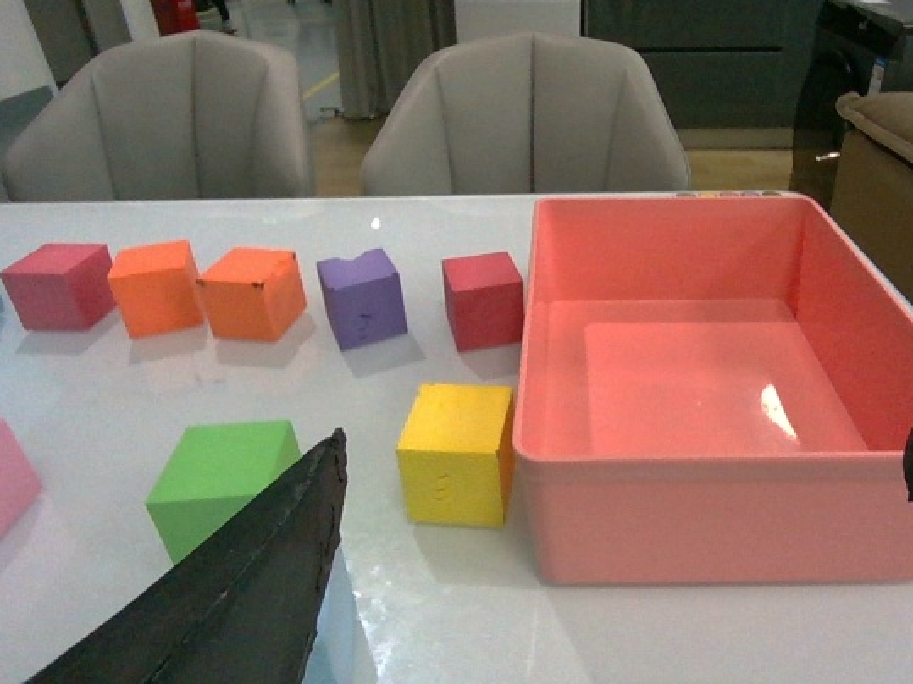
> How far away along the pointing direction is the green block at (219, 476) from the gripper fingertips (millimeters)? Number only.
192
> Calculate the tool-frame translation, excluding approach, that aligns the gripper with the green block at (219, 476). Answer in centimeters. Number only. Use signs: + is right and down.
(-18.6, 20.1)
